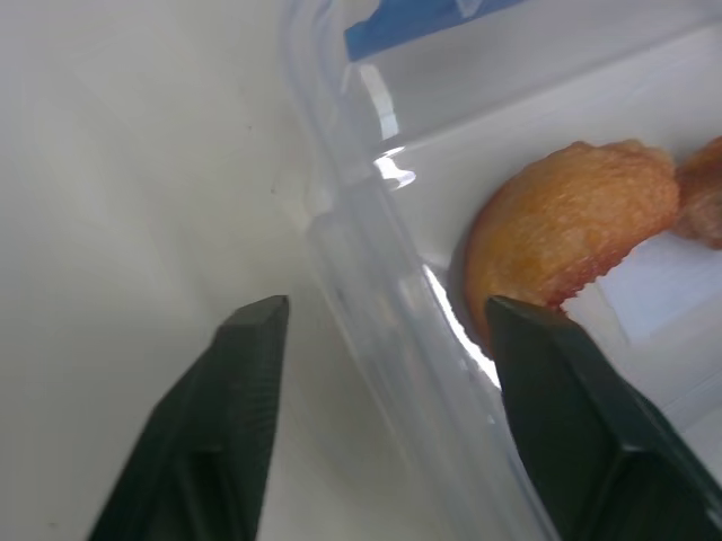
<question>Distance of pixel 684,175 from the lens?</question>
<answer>6.2 inches.</answer>
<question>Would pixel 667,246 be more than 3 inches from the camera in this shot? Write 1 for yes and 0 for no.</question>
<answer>1</answer>
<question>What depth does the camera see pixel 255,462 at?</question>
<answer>2.8 inches.</answer>
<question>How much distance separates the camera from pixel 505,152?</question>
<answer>5.8 inches.</answer>
